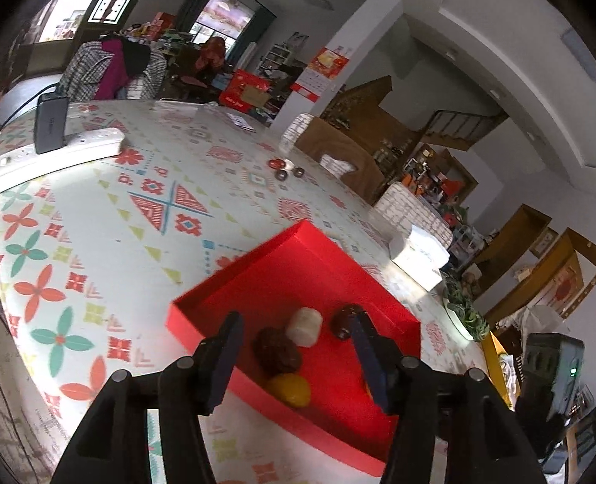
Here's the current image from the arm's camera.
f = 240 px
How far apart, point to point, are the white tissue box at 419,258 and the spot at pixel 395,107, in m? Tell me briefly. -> My estimate is 4.765 m.
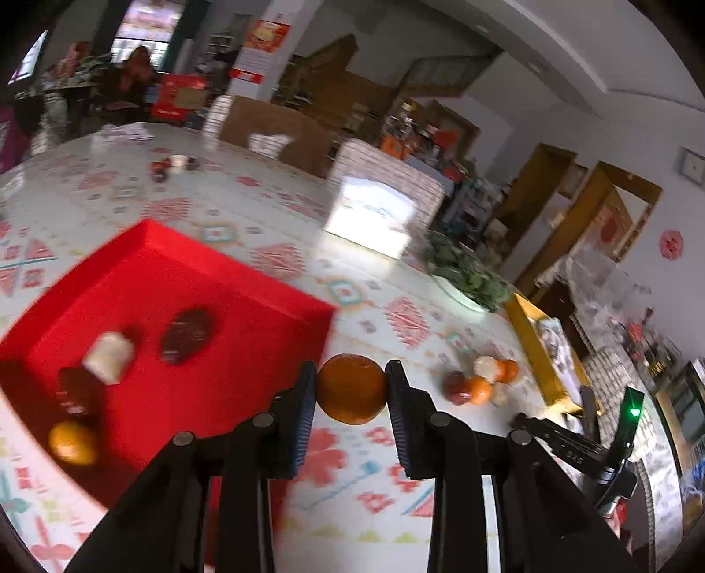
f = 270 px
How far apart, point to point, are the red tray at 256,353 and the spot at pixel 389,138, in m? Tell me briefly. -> My estimate is 2.554 m.
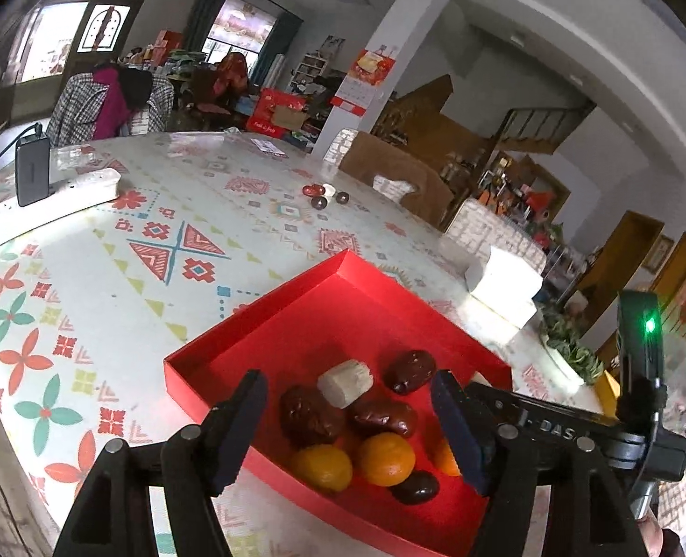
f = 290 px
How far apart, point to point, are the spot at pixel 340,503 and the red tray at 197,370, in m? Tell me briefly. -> My estimate is 0.119 m.
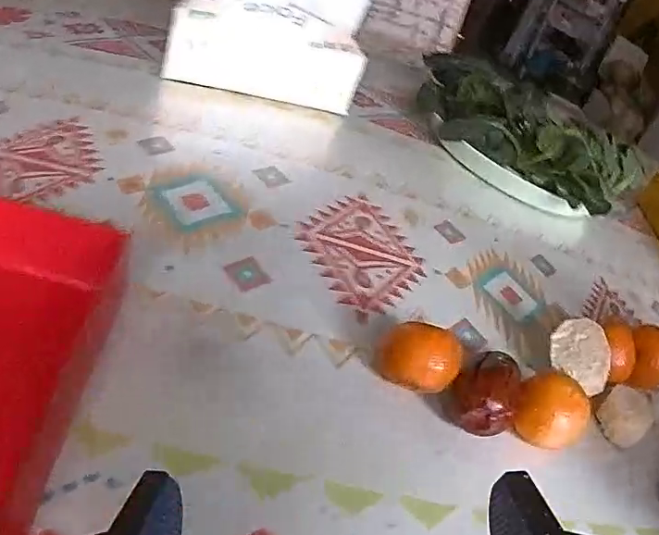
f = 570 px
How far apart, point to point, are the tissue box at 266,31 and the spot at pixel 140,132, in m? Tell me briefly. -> My estimate is 0.115 m.
